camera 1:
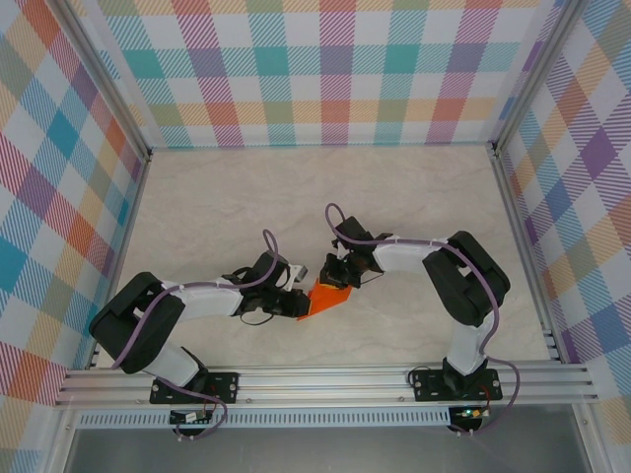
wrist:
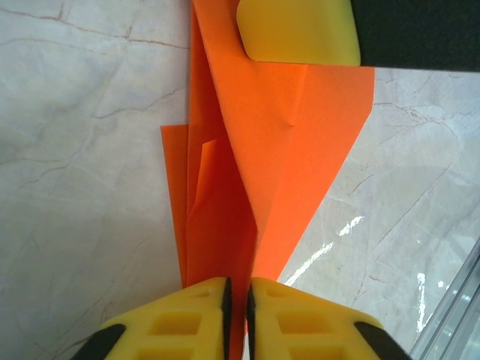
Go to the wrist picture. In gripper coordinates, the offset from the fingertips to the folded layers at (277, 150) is 1.4 cm right, 3.6 cm up and 3.0 cm forward.
